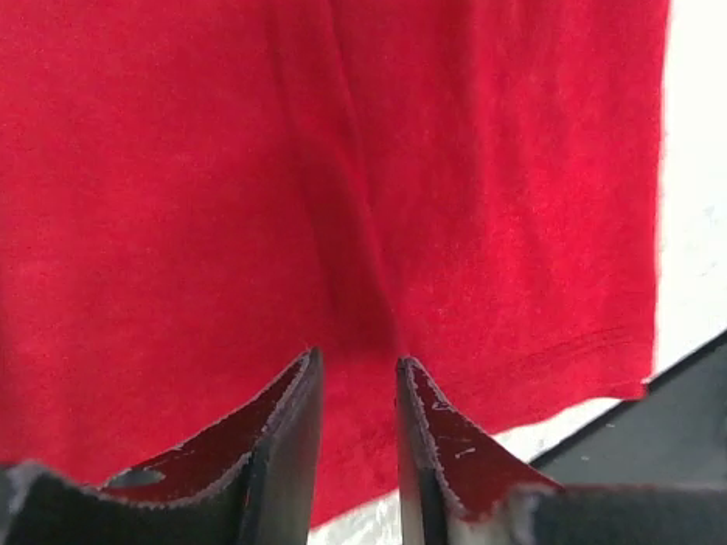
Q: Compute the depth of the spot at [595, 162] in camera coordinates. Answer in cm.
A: 20.9 centimetres
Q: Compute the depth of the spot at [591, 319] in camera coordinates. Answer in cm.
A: 23.0 centimetres
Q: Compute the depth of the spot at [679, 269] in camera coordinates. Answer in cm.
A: 25.4 centimetres
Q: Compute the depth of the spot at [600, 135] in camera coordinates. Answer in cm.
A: 20.6 centimetres
